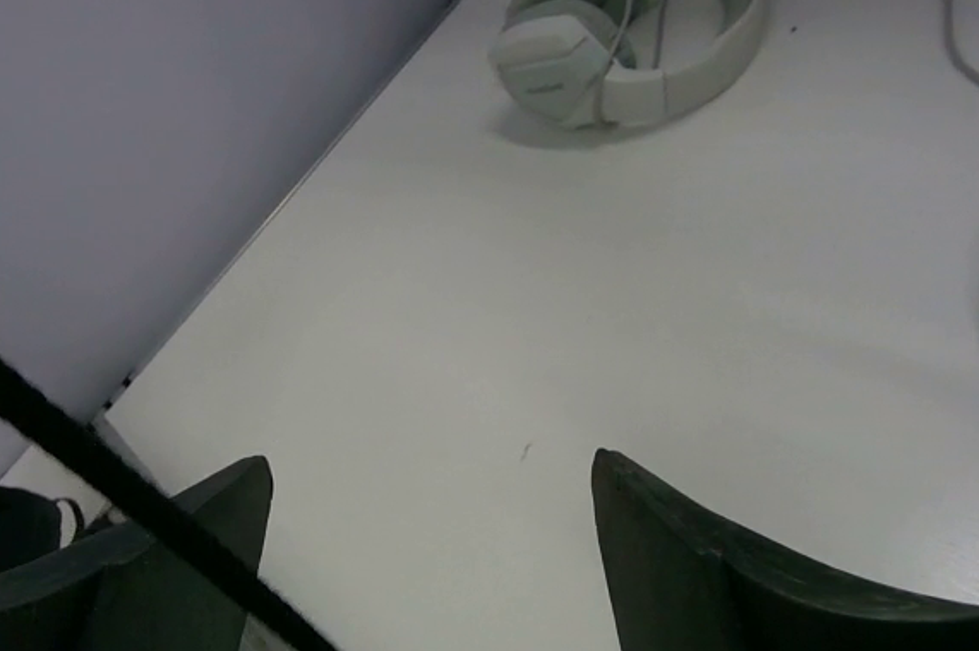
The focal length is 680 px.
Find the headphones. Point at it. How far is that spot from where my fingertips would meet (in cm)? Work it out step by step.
Where the fingertips would meet: at (430, 469), depth ~ 14.9 cm
Headphones: at (563, 59), depth ~ 49.0 cm
Ahead = object depth - fingertip depth = 49.0 - 14.9 = 34.1 cm
Right of the fingertips ~ 8.4 cm
Down from the fingertips ~ -25.4 cm
Straight-line distance = sqrt(ahead**2 + right**2 + down**2) = sqrt(34.1**2 + 8.4**2 + (-25.4)**2) = 43.3 cm
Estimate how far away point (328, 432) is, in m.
0.511
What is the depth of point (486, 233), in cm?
54.5
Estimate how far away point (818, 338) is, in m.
0.370
